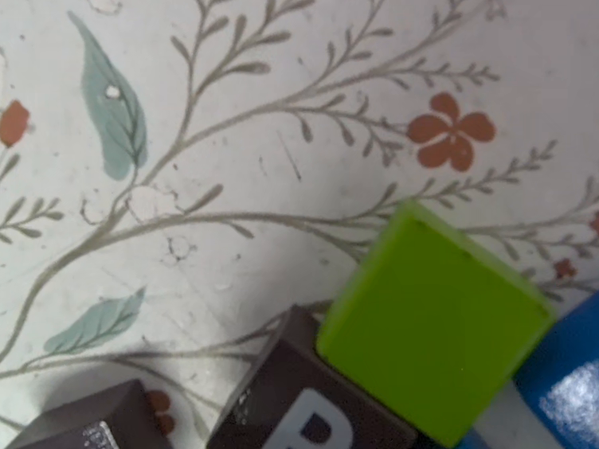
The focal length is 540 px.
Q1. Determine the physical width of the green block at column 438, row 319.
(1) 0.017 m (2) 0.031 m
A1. (2) 0.031 m

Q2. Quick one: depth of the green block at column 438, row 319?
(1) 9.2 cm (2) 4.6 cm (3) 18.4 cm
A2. (1) 9.2 cm

